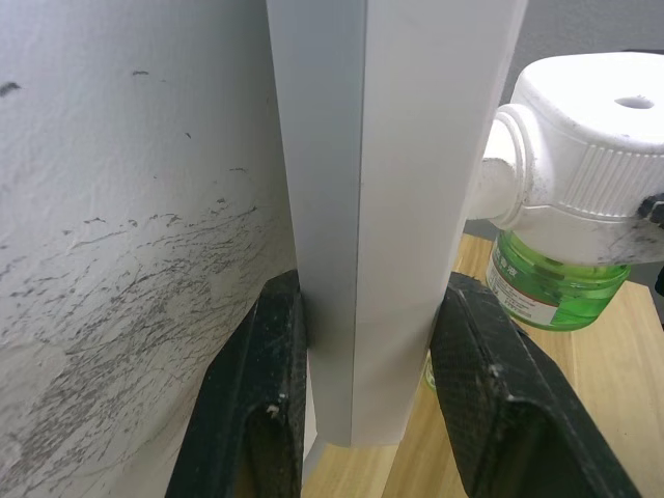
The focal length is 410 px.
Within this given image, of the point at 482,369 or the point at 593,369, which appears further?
the point at 593,369

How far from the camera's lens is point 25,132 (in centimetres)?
5.5

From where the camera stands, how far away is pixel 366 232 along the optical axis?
0.067m

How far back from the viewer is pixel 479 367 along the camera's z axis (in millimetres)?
62

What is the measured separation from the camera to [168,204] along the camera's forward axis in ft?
0.259

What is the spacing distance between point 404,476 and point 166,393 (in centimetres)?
25.3

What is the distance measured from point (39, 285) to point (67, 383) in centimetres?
2.2

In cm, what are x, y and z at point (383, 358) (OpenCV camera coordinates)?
(1.1, 2.4, 8.8)

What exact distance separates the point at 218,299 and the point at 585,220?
0.090m

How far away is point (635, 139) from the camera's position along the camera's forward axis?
0.085 meters

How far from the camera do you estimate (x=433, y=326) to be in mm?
83

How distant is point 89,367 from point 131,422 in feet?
0.075

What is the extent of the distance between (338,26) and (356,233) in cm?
3.0

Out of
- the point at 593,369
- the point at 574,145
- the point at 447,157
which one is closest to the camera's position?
the point at 447,157

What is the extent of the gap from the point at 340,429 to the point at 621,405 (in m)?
0.366

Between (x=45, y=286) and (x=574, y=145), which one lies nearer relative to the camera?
(x=45, y=286)

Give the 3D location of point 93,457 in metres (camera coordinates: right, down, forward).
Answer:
(-0.050, 0.044, 0.086)

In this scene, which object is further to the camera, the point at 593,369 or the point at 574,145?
the point at 593,369

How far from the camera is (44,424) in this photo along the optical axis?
73 mm

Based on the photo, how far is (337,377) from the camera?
0.095 m

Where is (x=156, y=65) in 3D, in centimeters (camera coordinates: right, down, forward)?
(-2.9, -2.9, 6.7)

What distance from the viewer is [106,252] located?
7.1 centimetres

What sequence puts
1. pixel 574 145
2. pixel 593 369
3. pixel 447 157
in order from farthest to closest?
pixel 593 369 > pixel 574 145 > pixel 447 157
